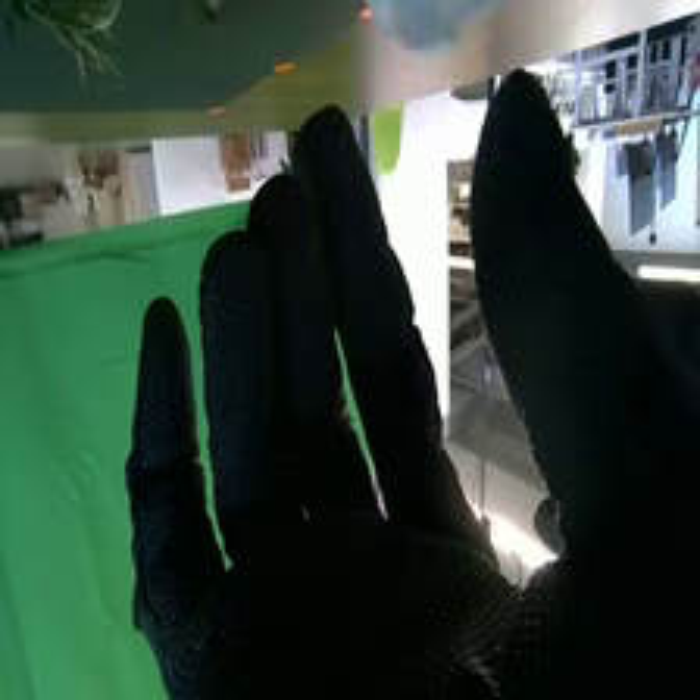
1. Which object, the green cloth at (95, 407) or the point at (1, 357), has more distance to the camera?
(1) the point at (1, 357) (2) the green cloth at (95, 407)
(2)
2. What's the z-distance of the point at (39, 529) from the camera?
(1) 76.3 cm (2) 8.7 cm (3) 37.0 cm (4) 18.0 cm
(1)
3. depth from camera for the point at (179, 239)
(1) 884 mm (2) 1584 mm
(1)
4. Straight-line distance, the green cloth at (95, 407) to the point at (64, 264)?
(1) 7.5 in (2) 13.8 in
(1)
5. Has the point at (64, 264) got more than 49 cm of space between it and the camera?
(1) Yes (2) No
(1)
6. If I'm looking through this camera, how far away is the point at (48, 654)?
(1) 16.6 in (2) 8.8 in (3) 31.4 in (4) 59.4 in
(3)
